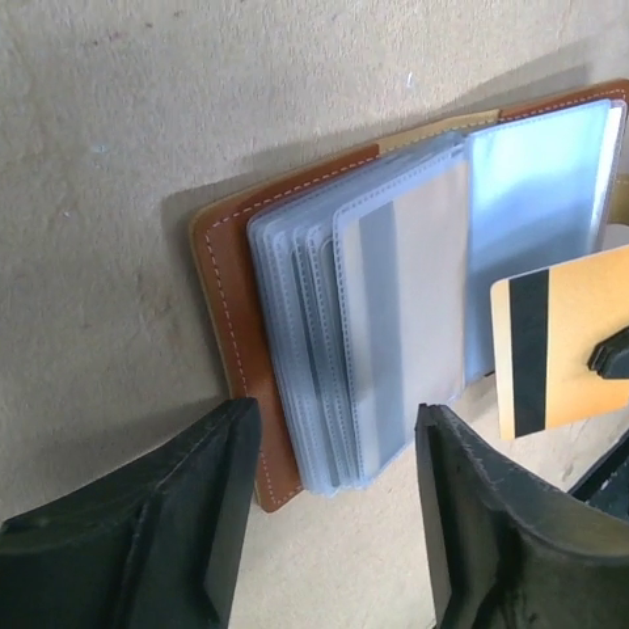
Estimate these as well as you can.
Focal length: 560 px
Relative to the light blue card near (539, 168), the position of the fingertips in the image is lower.
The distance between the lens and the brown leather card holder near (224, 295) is 5.2 inches.
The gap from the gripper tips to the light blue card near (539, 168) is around 4.0 inches.
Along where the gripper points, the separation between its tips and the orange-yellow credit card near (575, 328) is 1.8 inches.
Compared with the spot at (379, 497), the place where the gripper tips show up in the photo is higher.
